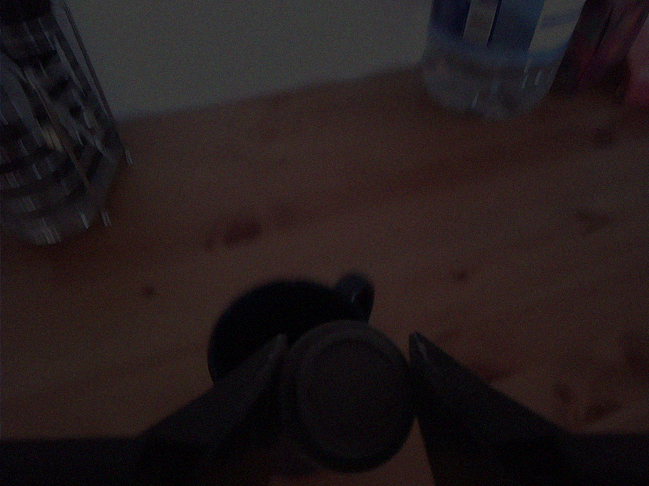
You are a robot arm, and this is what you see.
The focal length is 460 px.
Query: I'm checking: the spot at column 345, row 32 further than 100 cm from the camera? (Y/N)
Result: N
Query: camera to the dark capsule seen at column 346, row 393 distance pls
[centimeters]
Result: It's about 11.3 cm away.
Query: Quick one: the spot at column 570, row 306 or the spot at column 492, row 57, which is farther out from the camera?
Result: The farther one is the spot at column 492, row 57.
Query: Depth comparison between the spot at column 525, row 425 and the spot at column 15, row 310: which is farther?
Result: It would be the spot at column 15, row 310.
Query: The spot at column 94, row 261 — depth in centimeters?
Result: The camera is 38.4 cm from the spot at column 94, row 261.
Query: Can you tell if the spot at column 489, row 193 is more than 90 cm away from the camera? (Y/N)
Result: N
